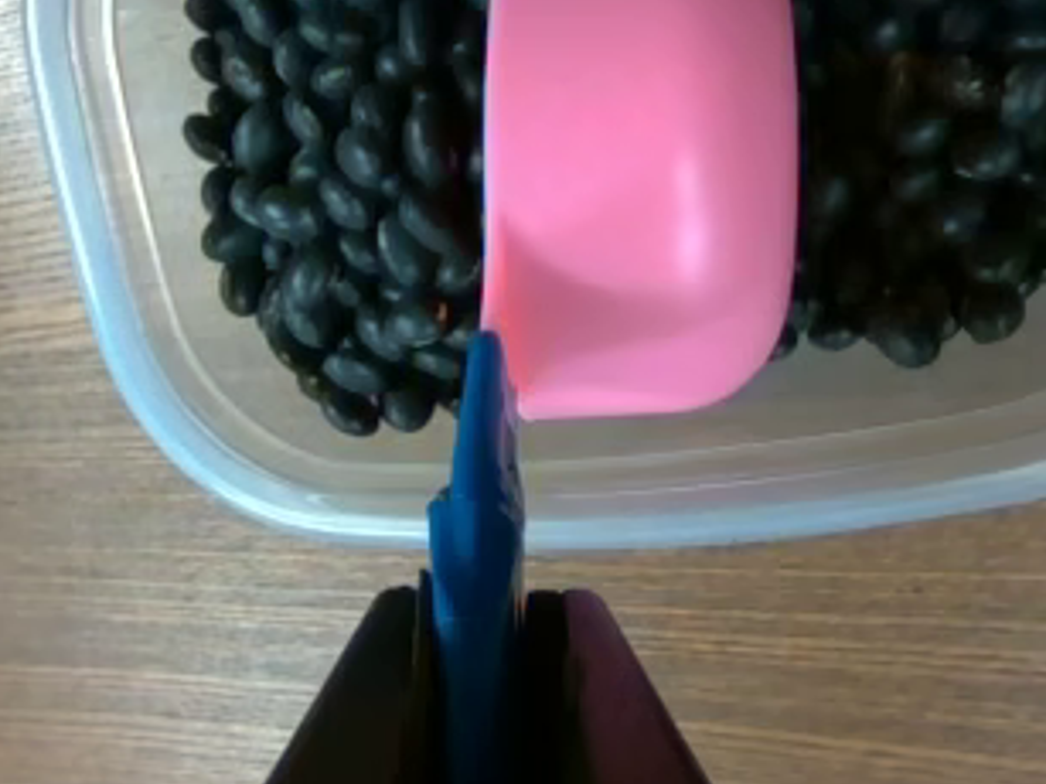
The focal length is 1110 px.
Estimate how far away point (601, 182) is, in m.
0.131
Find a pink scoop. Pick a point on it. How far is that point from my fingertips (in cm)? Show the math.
Where the fingertips would meet: at (493, 646), depth ~ 9.5 cm
Pink scoop: at (635, 141), depth ~ 13.0 cm
Ahead = object depth - fingertip depth = 13.0 - 9.5 = 3.5 cm
Right of the fingertips ~ 1.7 cm
Down from the fingertips ~ -4.6 cm
Total distance = sqrt(ahead**2 + right**2 + down**2) = sqrt(3.5**2 + 1.7**2 + (-4.6)**2) = 6.0 cm
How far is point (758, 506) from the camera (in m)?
0.143
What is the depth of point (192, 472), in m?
0.167
